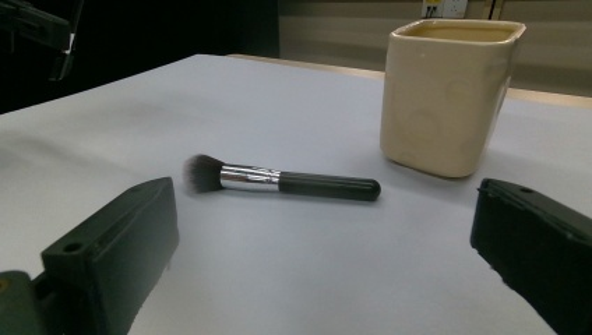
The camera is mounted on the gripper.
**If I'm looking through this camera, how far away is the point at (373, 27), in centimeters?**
Looks like 146.9 centimeters.

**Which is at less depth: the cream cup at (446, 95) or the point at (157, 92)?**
The cream cup at (446, 95), I think.

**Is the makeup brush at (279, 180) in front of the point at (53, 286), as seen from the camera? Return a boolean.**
False

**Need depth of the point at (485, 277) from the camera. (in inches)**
Estimated at 6.8 inches.

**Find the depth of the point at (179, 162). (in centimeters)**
30.5 centimeters, roughly.

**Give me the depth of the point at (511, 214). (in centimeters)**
7.6 centimeters from the camera.

